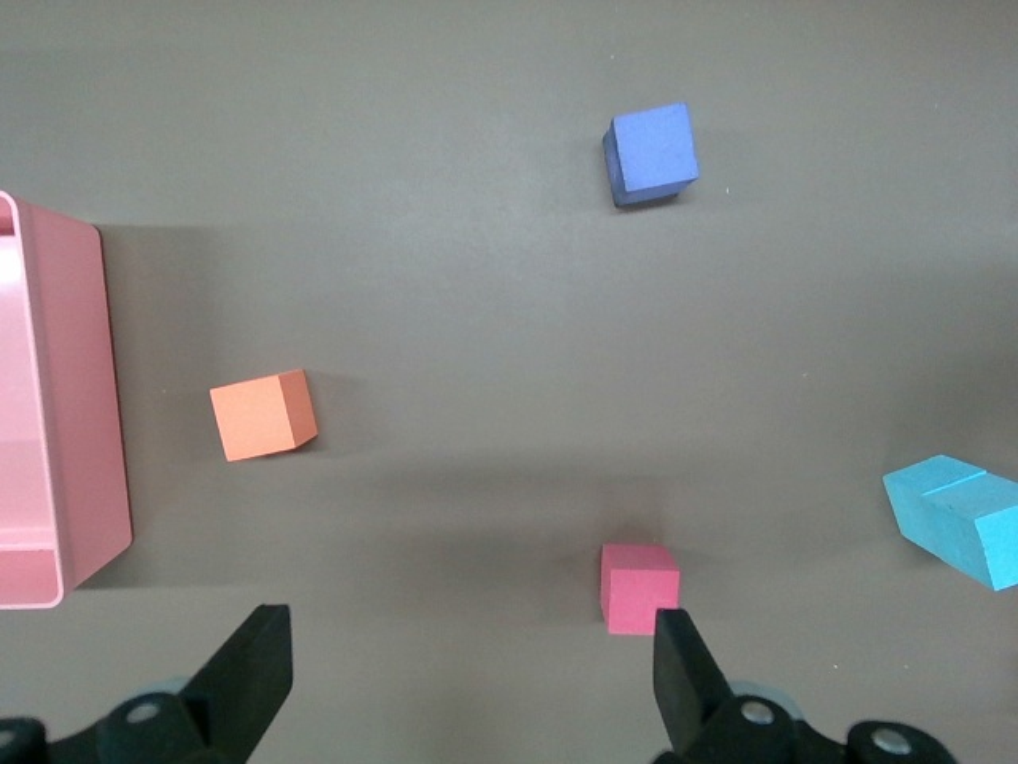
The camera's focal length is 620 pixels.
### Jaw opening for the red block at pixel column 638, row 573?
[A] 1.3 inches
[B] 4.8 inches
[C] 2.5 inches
[C] 2.5 inches

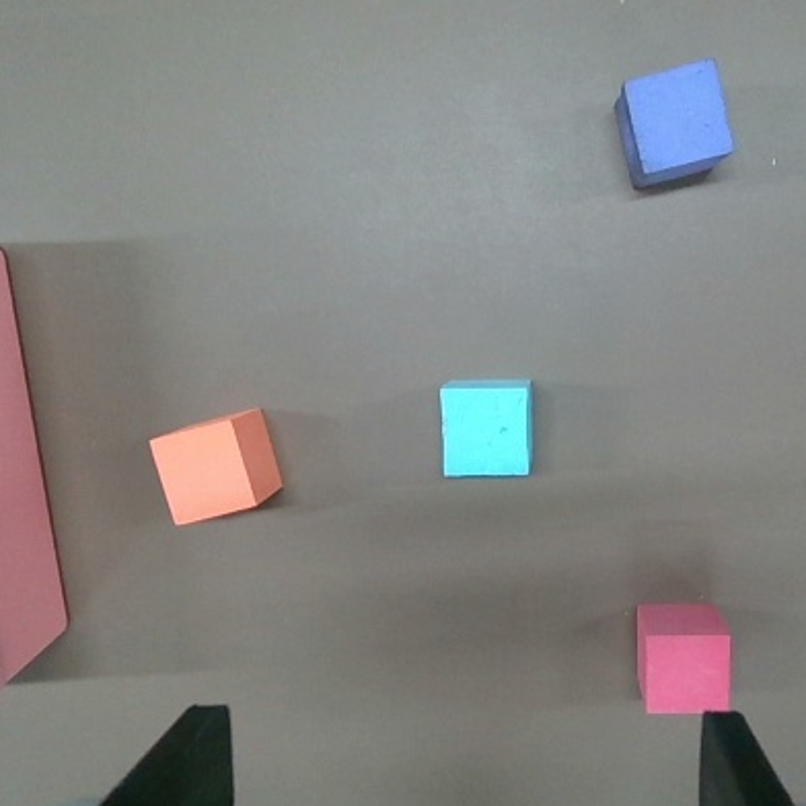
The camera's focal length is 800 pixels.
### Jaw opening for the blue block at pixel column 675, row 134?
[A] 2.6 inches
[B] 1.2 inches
[A] 2.6 inches

